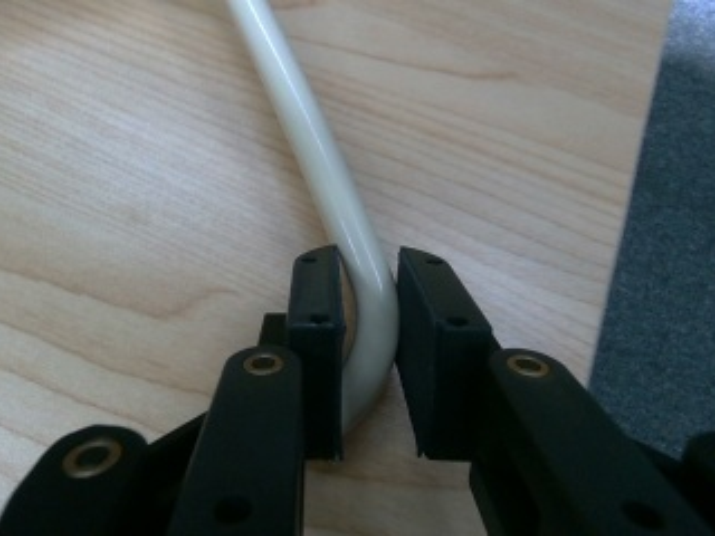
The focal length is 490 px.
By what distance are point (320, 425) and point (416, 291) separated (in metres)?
0.03

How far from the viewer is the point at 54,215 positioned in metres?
0.12

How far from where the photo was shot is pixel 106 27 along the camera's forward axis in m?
0.14

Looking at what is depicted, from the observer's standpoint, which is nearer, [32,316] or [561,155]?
[32,316]

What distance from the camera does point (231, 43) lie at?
14.0 centimetres

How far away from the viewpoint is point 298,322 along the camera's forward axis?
0.07m

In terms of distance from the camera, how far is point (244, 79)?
5.38 inches

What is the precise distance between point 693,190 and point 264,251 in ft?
3.38

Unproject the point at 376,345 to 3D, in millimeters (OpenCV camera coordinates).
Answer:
(3, 15, 93)

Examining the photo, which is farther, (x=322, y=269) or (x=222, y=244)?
(x=222, y=244)

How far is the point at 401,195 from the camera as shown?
0.436ft

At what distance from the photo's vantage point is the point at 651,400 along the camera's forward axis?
799 millimetres

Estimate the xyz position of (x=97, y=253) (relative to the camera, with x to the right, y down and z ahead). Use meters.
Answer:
(-0.064, -0.004, 0.114)

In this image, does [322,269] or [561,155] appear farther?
[561,155]

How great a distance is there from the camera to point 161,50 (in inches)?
5.33

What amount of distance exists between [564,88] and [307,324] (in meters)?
0.12

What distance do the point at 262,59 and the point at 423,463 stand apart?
98mm

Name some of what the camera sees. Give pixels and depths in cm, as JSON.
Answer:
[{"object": "white tube", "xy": [293, 101], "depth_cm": 10.2}]
